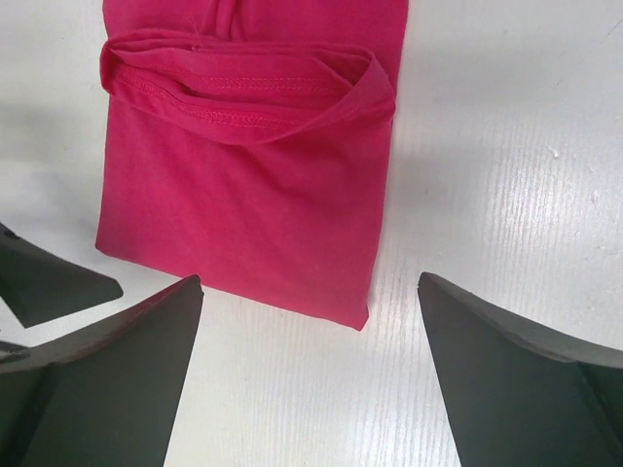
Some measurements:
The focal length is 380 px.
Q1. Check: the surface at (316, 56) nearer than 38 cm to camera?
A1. Yes.

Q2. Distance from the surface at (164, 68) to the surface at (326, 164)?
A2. Roughly 12.6 cm.

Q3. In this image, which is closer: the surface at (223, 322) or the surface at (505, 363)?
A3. The surface at (505, 363).

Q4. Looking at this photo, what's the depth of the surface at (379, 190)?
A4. Roughly 23.0 cm.

